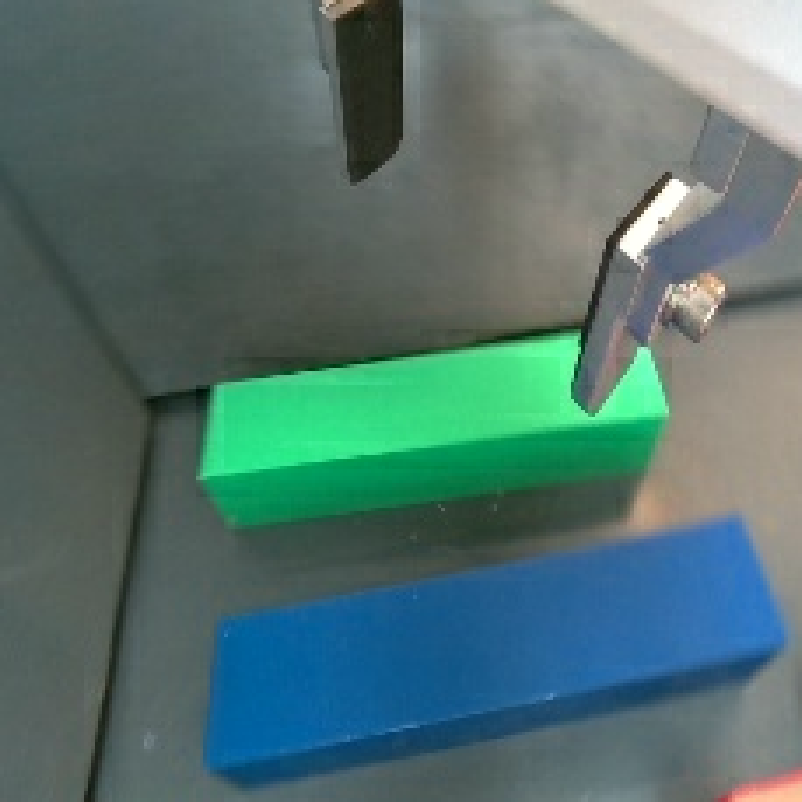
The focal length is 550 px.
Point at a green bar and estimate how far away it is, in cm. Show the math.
Position in the image: (492, 418)
Edges: (205, 458), (663, 395)
Size in pixels = √((663 - 205)² + (458 - 395)²) = 462 px
True size ≈ 19.8 cm
Distance from the camera = focal length · true size / size in pixels = 550 · 19.8 / 462 = 23.6 cm
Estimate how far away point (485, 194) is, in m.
0.283
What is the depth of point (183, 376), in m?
0.286
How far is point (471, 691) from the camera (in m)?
0.184
